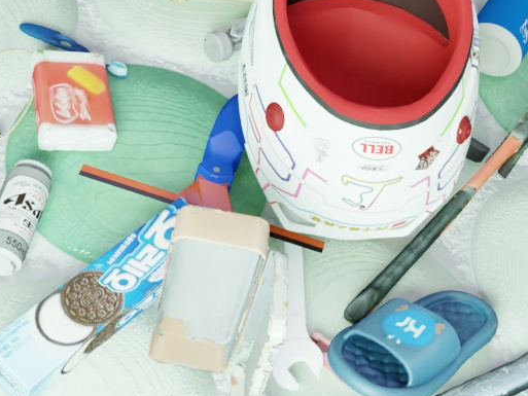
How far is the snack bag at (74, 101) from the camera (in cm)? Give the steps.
Edge pixels: (74, 51), (74, 151)
Real span ≈ 10.3 cm
Span in pixels = 151 - 51 = 100 px
Focal length ≈ 940 px
Depth = focal length * real span / span in pixels = 940 * 10.3 / 100 = 96.8 cm
